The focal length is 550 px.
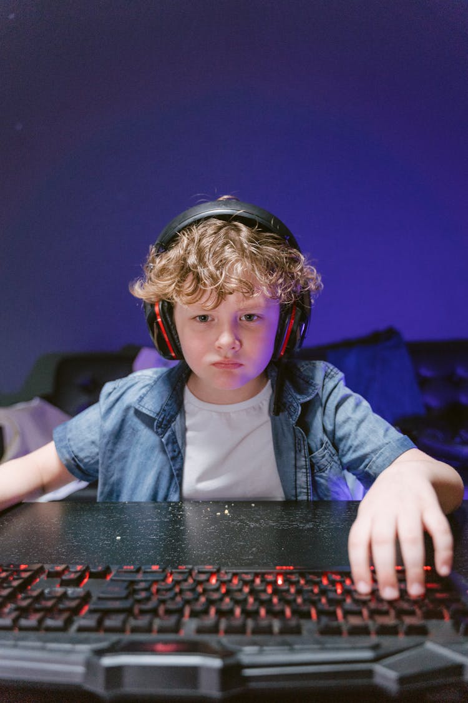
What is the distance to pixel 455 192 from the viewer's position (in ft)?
7.95

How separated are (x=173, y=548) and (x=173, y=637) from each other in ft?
0.88

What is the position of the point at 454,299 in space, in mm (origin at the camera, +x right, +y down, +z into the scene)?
(999, -237, 2469)

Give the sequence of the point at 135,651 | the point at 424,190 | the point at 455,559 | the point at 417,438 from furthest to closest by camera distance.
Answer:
the point at 424,190 → the point at 417,438 → the point at 455,559 → the point at 135,651

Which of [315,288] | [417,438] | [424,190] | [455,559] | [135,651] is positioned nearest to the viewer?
[135,651]

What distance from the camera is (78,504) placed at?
0.94 m

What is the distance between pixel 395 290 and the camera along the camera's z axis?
2455 mm

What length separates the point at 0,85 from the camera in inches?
88.8

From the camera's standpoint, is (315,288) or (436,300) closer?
(315,288)

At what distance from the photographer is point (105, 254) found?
2457 mm

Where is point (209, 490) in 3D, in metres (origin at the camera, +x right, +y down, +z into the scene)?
(-0.05, 0.27, 1.05)

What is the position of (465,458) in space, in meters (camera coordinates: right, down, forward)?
(0.82, 0.38, 1.94)

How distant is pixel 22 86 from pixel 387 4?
1.52 meters

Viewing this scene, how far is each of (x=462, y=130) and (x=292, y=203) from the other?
2.57 ft

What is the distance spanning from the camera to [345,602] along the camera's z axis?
1.53 ft

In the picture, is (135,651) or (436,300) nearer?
(135,651)

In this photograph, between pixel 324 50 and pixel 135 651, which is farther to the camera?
pixel 324 50

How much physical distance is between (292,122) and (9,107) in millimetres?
1211

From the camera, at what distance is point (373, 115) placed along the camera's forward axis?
2.35 meters

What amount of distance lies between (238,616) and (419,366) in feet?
6.73

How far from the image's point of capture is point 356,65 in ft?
7.46

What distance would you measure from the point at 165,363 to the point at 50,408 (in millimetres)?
538

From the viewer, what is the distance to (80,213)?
2.45 metres
